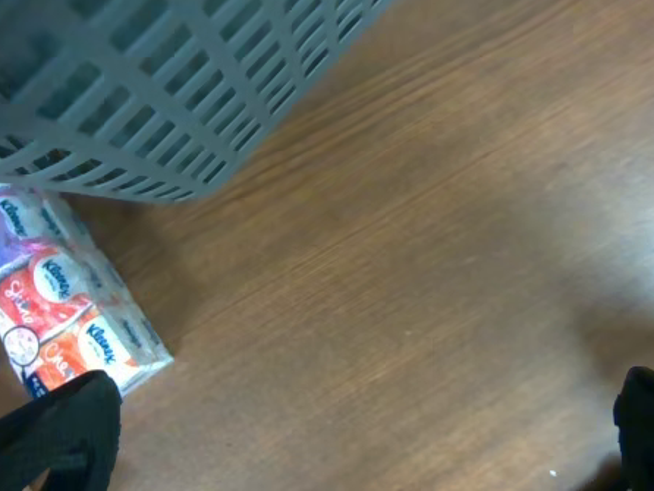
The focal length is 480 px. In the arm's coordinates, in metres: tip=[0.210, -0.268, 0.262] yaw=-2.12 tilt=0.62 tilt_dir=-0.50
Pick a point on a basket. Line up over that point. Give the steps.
Basket: at (116, 72)
Going straight down, the gripper lands at: (398, 332)
Error right in the image: about -0.107 m
Error up in the image: about 0.107 m
Image right, in the arm's axes = (cos(yaw), sin(yaw)) = (cos(-2.12), sin(-2.12)) = (-0.522, -0.853)
Image up, in the arm's axes = (-sin(yaw), cos(yaw)) = (0.853, -0.522)
Move = error right * image right + error up * image up = -0.107 * (-0.522, -0.853) + 0.107 * (0.853, -0.522) = (0.147, 0.035) m
Goal = tip + move = (0.210, -0.268) + (0.147, 0.035) = (0.357, -0.233) m
Length of the move = sqrt(0.147^2 + 0.035^2) = 0.151 m
Lined up before the move (within 0.02 m)? 0.151 >= 0.02, so no
